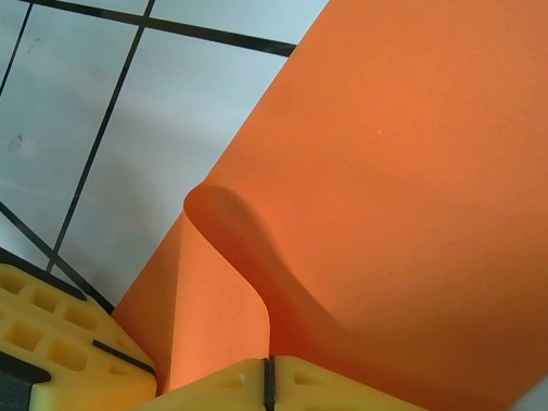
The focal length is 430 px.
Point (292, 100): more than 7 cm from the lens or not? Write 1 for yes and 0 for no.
1
